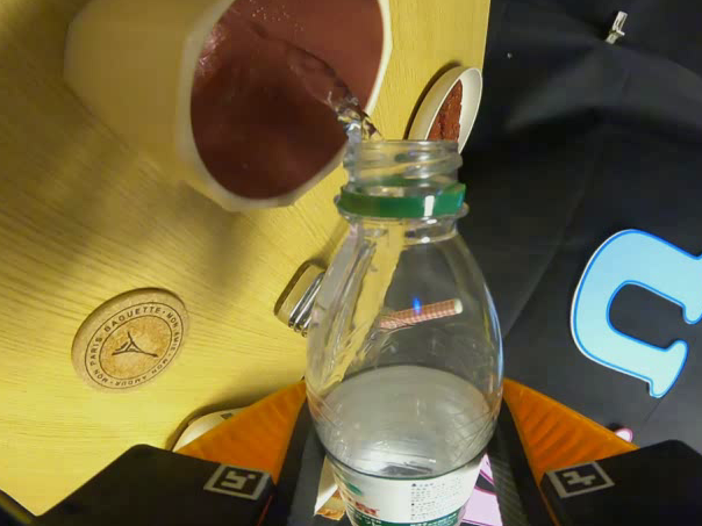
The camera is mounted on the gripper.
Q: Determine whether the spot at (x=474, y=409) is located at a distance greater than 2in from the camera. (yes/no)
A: yes
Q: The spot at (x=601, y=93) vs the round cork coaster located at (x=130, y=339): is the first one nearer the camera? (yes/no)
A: no
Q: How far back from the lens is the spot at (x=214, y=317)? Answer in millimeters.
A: 352mm
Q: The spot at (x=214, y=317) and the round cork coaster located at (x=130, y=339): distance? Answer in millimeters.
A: 101mm
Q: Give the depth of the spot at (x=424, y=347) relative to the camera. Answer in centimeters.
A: 9.4cm
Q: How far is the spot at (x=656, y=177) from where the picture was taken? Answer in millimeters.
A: 598mm
